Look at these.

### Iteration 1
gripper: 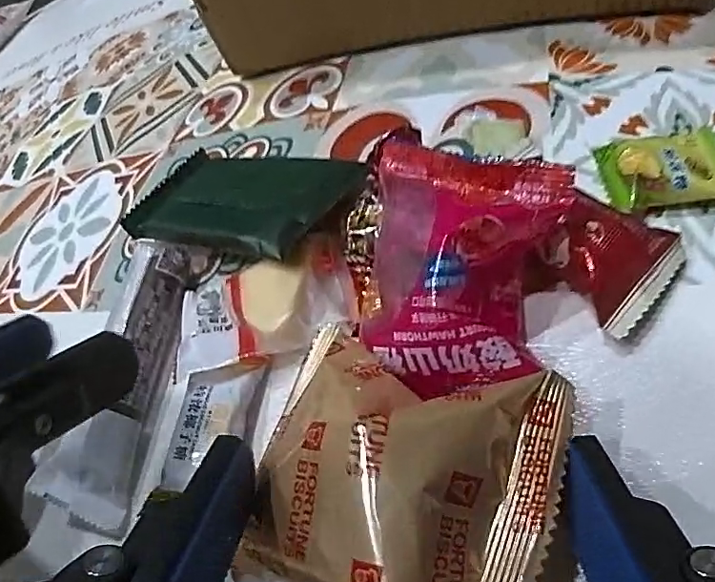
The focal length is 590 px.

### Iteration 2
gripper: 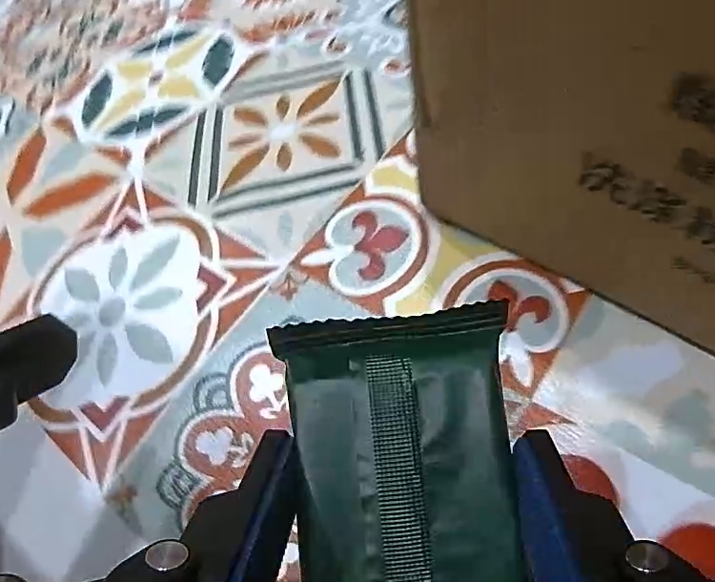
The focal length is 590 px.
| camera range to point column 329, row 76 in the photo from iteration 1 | 26 cm |
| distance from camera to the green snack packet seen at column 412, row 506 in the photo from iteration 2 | 10 cm |
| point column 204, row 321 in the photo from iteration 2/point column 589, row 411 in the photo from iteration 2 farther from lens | Point column 204, row 321 in the photo from iteration 2 |
